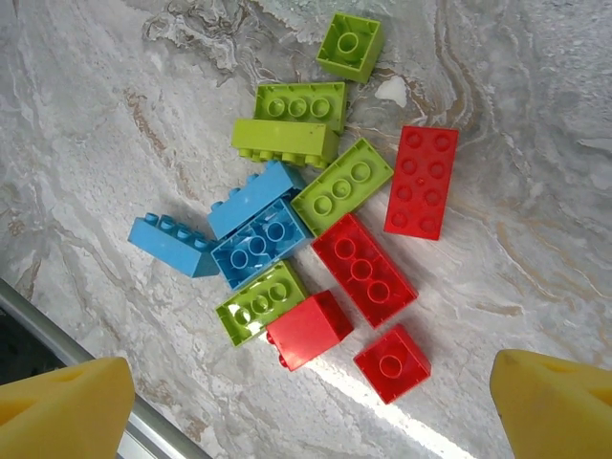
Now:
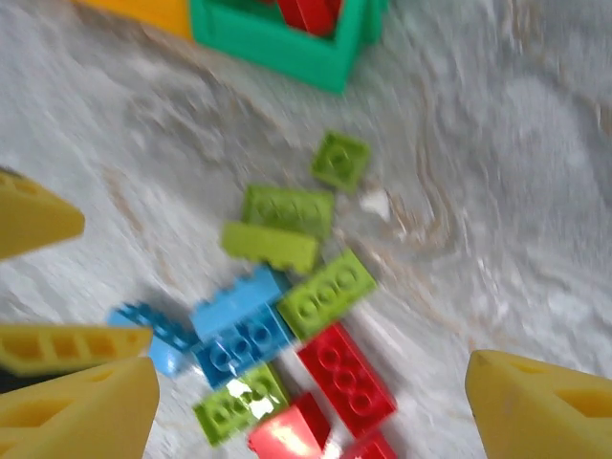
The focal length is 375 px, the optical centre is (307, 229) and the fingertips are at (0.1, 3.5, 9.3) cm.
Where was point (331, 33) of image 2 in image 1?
out of view
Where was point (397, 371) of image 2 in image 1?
[420, 265]
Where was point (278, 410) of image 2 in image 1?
[296, 305]
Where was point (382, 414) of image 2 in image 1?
[401, 303]
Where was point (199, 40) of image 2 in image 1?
out of view
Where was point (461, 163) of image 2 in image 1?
[486, 35]
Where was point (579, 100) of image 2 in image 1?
out of view
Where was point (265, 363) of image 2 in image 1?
[282, 261]
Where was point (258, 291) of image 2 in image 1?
[271, 185]
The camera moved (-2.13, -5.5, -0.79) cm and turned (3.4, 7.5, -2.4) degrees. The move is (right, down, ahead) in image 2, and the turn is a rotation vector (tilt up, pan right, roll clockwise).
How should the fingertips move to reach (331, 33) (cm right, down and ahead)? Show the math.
Same point in image 1: out of view, so can't triangulate
Depth ≈ 25.3 cm
Right of the camera ≈ 1.6 cm
Down from the camera ≈ -13.4 cm
Offset = (right, down, depth) - fingertips = (1.6, -13.4, 25.3) - (0.1, 3.5, 9.3) = (1.5, -16.9, 16.0) cm
Between the fingers? no
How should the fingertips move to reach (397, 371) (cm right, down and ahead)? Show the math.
Same point in image 1: (420, 265)
Lens distortion: small
Corrected for the turn = (420, 265) rotated by (-3.4, -7.5, 2.4) degrees = (367, 290)
Parallax in y = 290 - 371 = -81 px
Pixels from centre = 290 - 229 = 61 px
Depth = (focal length · move down - pixels from centre · move ahead) / parallax = (375 · (-5.5) - 61 · (-0.79)) / (-81) = (-2062.5 - (-48.19)) / (-81) = -2014.31 / (-81) = 24.9 cm
Right of the camera = (x - centre x) · depth / focal length = (397 - 307) · 24.9 / 375 = 6.0 cm
Down from the camera = (y - centre y) · depth / focal length = (371 - 229) · 24.9 / 375 = 9.4 cm
Offset = (right, down, depth) - fingertips = (6.0, 9.4, 24.9) - (0.1, 3.5, 9.3) = (5.9, 5.9, 15.6) cm
Between the fingers? no
